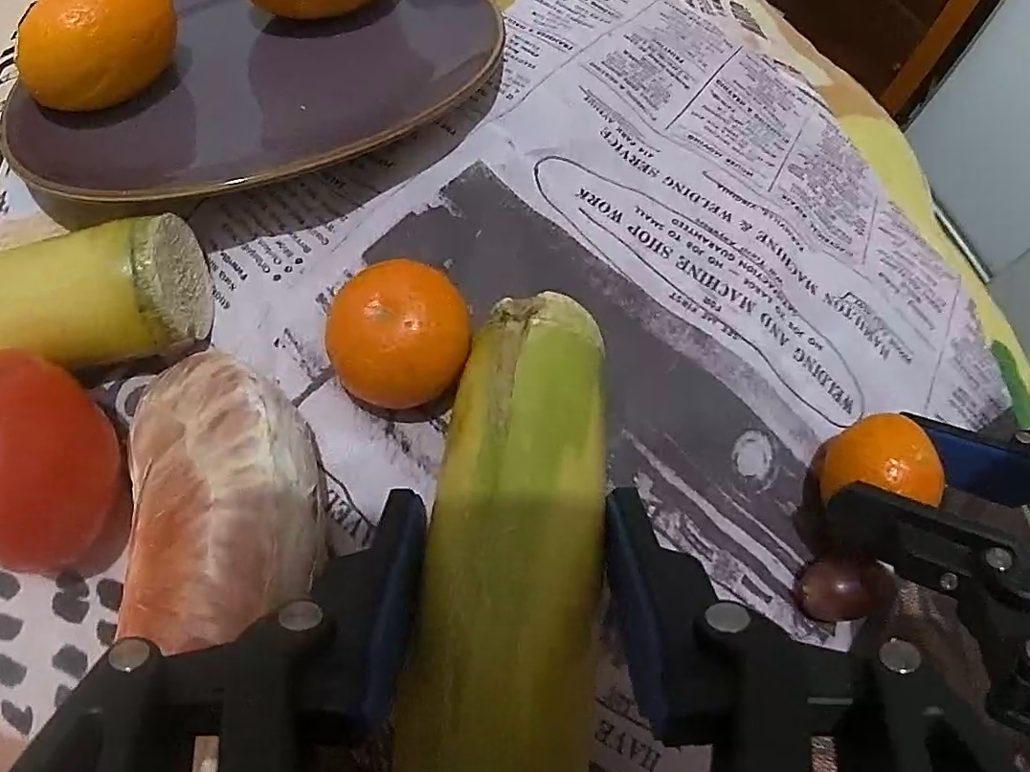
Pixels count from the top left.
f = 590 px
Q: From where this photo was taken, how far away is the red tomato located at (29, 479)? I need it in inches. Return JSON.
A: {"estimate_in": 3.3}
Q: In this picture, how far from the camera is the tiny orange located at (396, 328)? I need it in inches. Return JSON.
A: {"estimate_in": 4.8}
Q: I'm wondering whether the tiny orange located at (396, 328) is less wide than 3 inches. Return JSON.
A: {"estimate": true}
